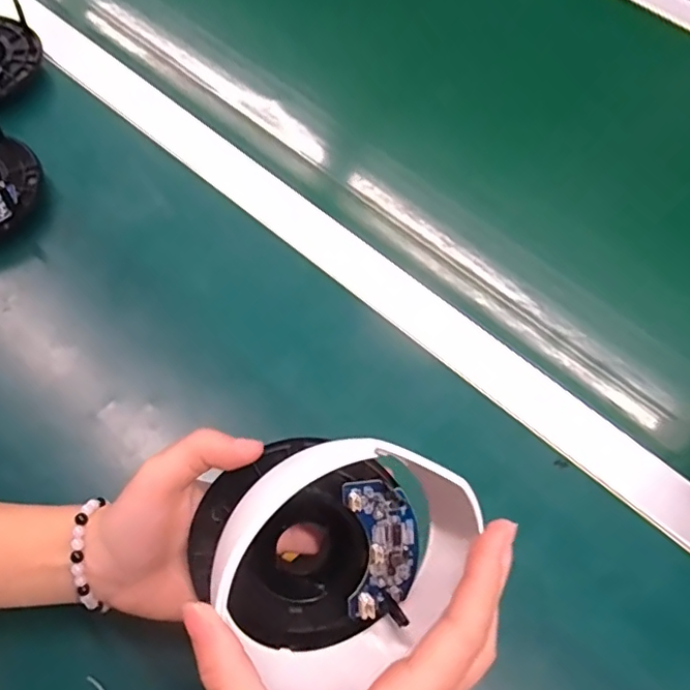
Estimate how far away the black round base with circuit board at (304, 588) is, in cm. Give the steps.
Edge pixels: (187, 545), (418, 543)
Real size ≈ 10.4 cm
Size in the image = √((418 − 187)² + (545 − 543)²) = 231 px
Focal length ≈ 590 px
Distance from the camera = focal length × real size ÷ size in the image = 590 × 10.4 ÷ 231 = 26.6 cm
